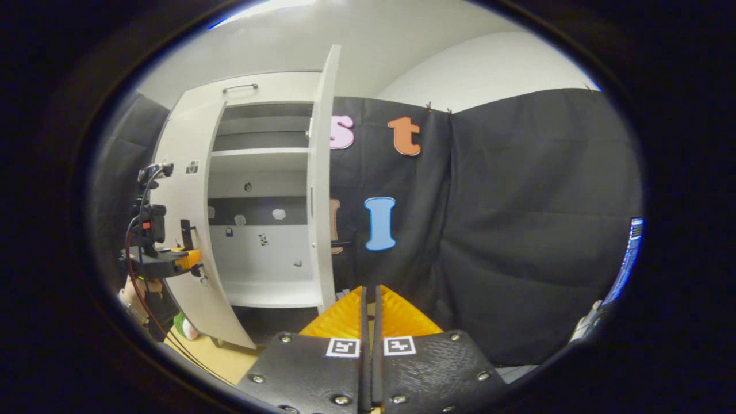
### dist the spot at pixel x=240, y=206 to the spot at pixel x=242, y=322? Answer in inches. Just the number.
19.5

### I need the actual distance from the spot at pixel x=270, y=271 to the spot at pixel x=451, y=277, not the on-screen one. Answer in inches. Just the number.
33.5

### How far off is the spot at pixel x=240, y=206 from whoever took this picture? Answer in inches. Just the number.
23.5

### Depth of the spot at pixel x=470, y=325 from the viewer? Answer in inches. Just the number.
24.7

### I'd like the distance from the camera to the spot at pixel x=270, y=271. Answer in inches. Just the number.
25.4

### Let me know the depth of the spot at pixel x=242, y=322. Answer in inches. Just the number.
15.8

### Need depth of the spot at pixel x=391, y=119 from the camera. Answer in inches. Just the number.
34.0

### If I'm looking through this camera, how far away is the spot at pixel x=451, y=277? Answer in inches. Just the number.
32.1

